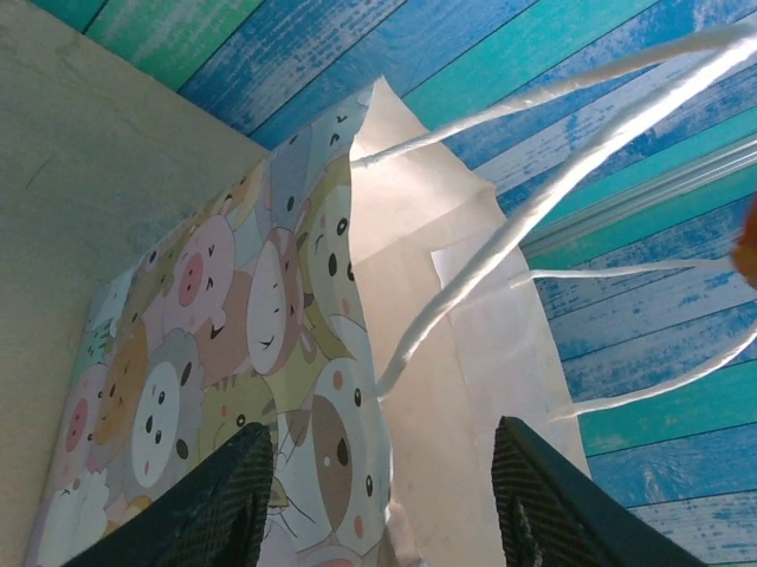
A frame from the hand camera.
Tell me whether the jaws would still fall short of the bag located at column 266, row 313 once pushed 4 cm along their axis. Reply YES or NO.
YES.
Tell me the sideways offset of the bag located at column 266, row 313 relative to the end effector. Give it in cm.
4.3 left
